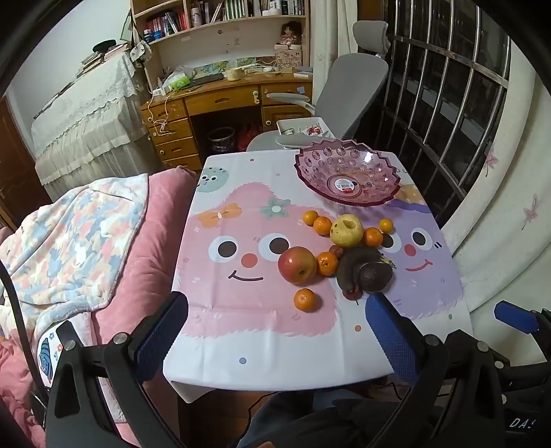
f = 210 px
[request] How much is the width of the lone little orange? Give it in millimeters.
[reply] 42 millimeters
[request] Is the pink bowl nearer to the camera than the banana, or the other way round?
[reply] the banana
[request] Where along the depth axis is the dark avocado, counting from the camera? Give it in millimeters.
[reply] 344 millimeters
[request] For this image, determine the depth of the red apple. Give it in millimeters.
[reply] 355 millimeters
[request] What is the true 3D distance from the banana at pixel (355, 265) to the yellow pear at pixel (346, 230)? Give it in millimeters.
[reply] 70 millimeters
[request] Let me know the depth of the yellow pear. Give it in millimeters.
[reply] 392 millimeters
